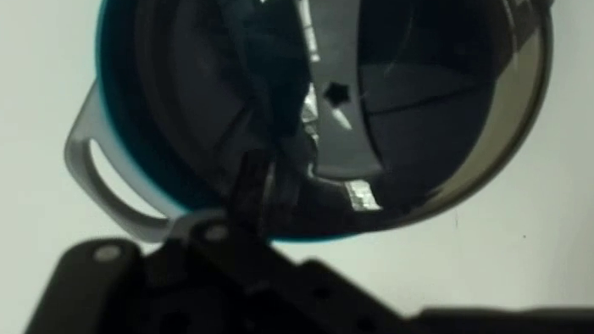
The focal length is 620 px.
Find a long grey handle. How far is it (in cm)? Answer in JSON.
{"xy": [148, 227], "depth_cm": 19.7}
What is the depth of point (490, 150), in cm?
17.7
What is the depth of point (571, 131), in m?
0.273
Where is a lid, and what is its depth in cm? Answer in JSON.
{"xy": [340, 22], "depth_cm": 15.3}
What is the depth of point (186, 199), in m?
0.192
